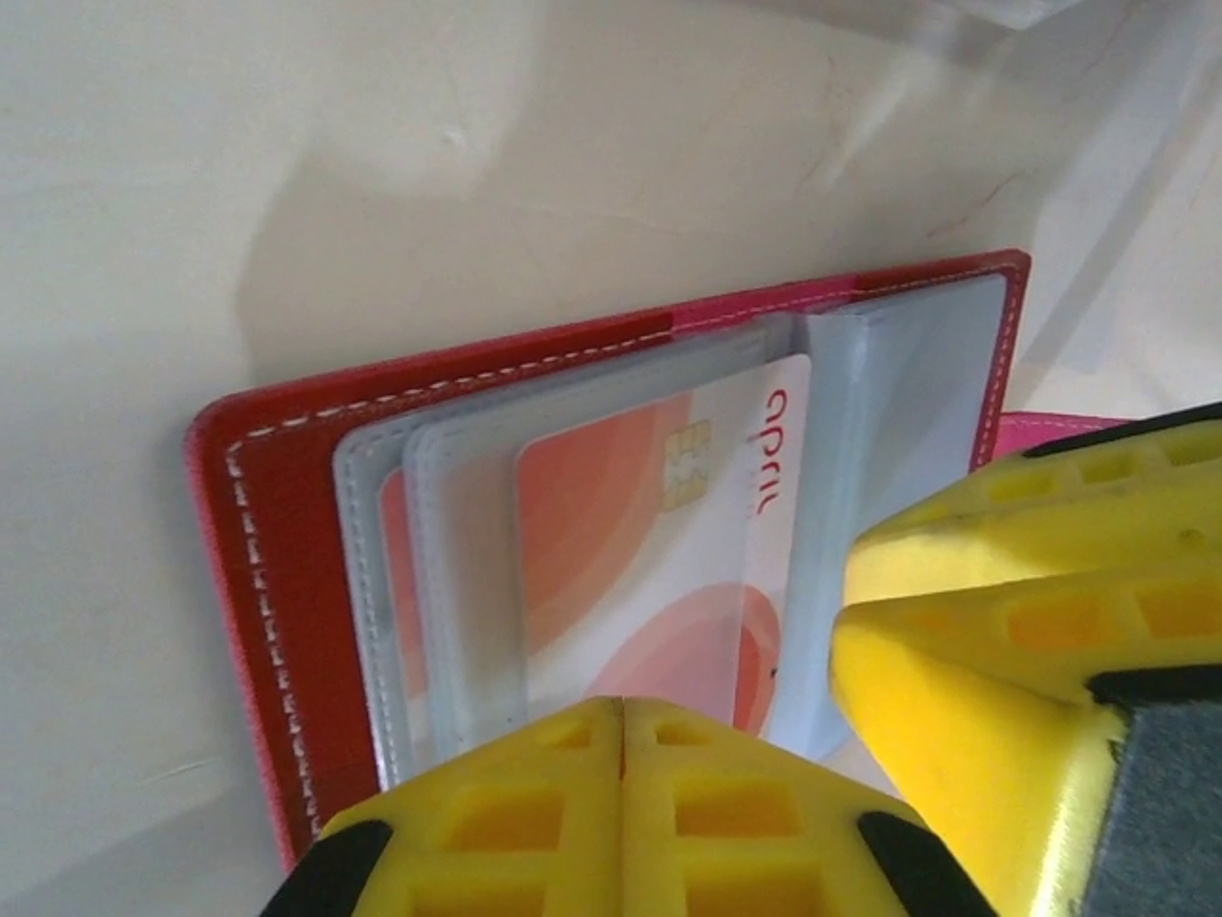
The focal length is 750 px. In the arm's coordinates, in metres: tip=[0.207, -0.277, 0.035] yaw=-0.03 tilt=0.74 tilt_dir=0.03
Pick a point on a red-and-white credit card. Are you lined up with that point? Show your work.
Red-and-white credit card: at (650, 556)
Where the gripper would land if it went straight down: (578, 700)
Error right in the image ≈ 0.012 m
Error up in the image ≈ 0.017 m
Image right, in the arm's axes = (cos(yaw), sin(yaw)) = (cos(-0.03), sin(-0.03)) = (1.000, -0.030)
Image up, in the arm's axes = (-sin(yaw), cos(yaw)) = (0.030, 1.000)
Move = error right × image right + error up × image up = 0.012 × (1.000, -0.030) + 0.017 × (0.030, 1.000) = (0.013, 0.017) m
Goal = tip + move = (0.207, -0.277) + (0.013, 0.017) = (0.220, -0.260) m
Distance to move = √(0.013² + 0.017²) = 0.021 m
Lined up (within 0.02 m)? 0.021 ≥ 0.02, so no
